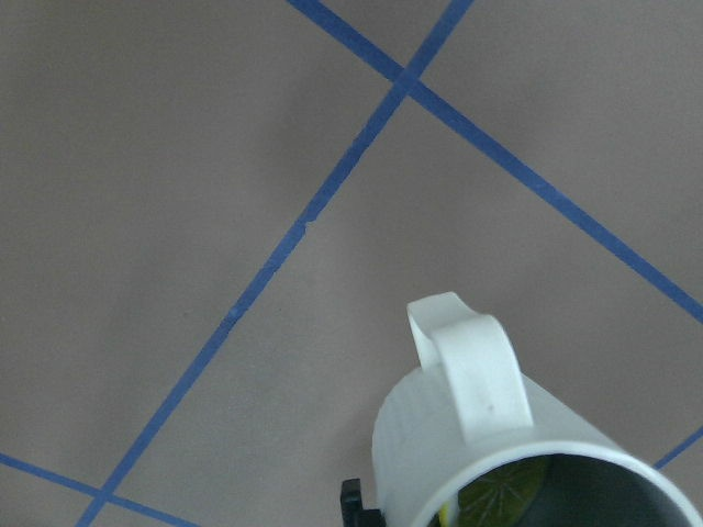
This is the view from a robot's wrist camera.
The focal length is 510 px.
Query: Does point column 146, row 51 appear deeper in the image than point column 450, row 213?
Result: nope
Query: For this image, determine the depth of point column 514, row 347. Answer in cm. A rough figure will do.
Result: 38 centimeters
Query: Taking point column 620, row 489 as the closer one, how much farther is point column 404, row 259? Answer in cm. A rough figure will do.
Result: 17 centimeters
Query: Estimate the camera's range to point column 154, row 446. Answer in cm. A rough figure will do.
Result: 39 centimeters
